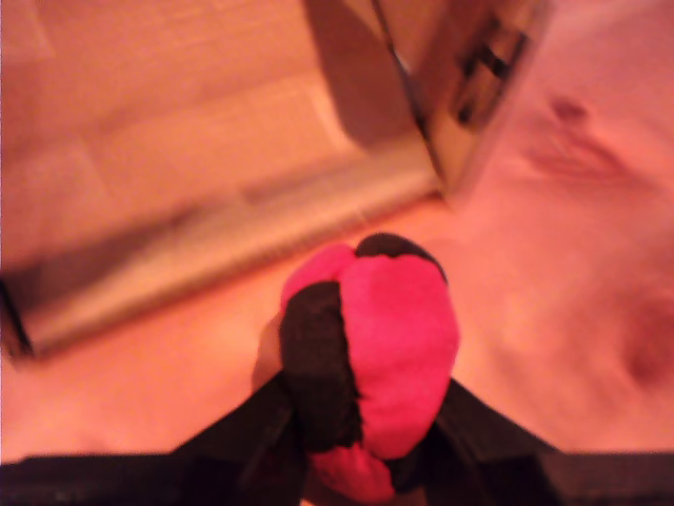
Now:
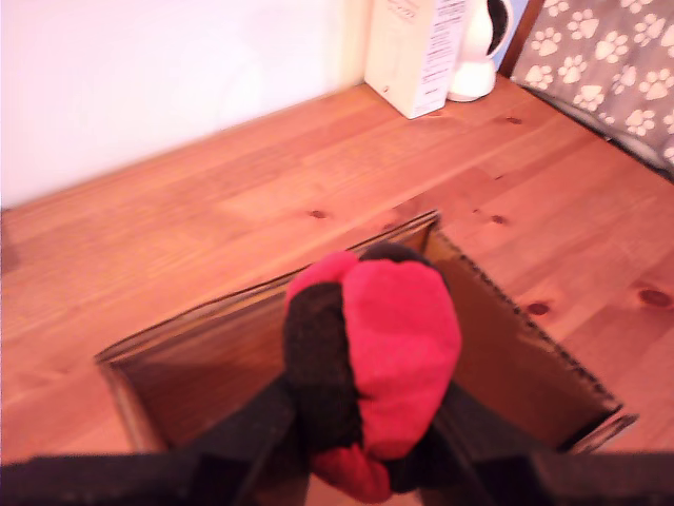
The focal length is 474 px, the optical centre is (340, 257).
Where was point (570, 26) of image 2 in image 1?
out of view
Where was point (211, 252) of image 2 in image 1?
out of view
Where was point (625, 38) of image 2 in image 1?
out of view
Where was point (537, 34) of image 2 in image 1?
out of view
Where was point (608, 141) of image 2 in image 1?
out of view
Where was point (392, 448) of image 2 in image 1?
moved
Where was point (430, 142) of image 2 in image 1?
out of view
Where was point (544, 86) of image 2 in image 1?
out of view
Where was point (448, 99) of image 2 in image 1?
out of view
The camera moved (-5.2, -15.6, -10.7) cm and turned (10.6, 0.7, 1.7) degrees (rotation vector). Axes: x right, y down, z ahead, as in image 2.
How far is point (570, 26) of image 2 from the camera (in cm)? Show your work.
In image 1: out of view, so can't triangulate
Depth ≈ 54.4 cm
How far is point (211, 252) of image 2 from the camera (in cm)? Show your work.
In image 1: out of view, so can't triangulate
Depth ≈ 40.4 cm
